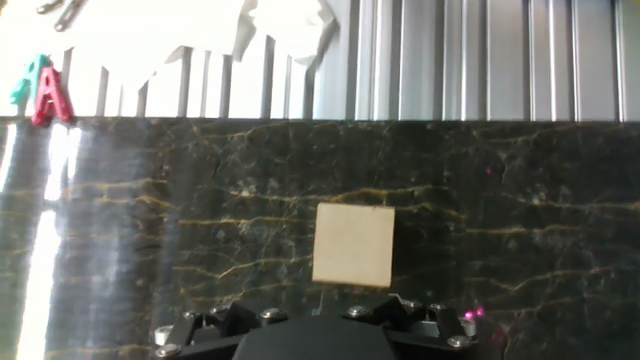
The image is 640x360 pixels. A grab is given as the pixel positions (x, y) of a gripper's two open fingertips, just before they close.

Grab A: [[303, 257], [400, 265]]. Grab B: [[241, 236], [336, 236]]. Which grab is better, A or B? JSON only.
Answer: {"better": "A", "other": "finger_hits_object"}

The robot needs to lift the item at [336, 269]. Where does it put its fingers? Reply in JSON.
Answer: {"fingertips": [[304, 240], [402, 248]]}

